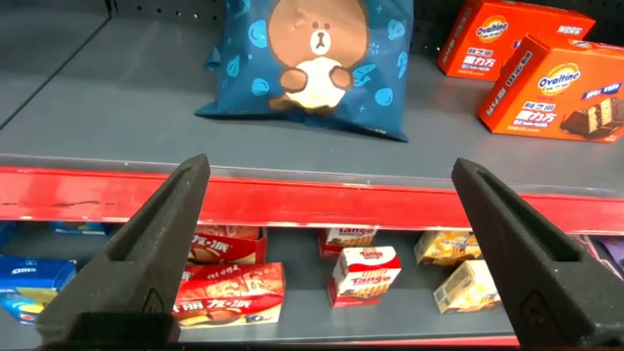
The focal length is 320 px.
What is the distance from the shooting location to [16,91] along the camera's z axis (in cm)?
28.5

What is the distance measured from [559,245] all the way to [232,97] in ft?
0.82

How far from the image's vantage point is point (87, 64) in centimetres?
33.4

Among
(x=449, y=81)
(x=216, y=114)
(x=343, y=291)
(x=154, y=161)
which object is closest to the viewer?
(x=154, y=161)

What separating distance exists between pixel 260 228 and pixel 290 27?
40.8 cm

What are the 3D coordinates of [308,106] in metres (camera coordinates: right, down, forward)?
(-0.001, -0.061, 0.286)

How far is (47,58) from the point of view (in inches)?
13.03

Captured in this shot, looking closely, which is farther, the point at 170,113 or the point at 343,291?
the point at 343,291

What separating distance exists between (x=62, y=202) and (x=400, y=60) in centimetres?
30.7

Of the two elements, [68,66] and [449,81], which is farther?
[449,81]

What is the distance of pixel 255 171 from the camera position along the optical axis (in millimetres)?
266

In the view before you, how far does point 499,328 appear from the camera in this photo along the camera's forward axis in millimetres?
652

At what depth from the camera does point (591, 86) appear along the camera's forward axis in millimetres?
338

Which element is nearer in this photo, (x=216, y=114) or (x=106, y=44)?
(x=216, y=114)

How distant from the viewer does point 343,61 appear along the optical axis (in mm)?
275

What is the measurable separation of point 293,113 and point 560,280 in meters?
0.26

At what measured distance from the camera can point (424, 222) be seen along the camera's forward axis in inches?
11.86

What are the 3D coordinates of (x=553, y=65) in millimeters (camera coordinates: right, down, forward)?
(247, -110, 317)

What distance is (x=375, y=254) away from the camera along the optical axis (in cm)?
56.0

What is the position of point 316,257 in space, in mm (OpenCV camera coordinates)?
(14, 181, 681)

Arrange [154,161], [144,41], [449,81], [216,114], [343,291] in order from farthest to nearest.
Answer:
[343,291], [449,81], [144,41], [216,114], [154,161]

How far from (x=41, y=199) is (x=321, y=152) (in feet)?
0.73

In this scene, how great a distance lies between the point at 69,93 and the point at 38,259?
0.33 meters
